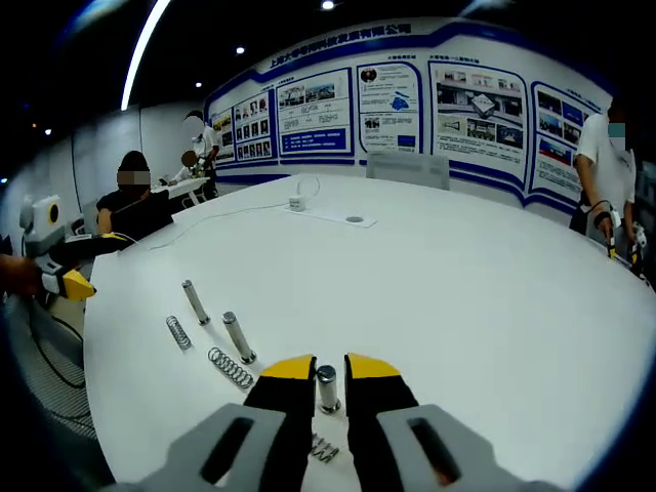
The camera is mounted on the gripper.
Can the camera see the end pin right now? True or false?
true
